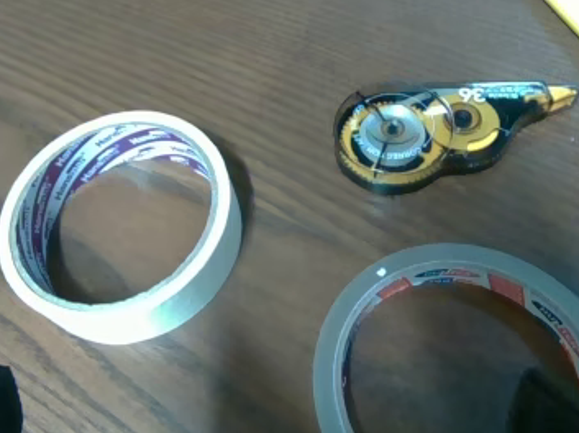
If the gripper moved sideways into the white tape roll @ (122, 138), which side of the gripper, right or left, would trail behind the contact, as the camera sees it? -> right
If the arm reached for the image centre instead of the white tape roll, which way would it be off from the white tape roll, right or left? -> right
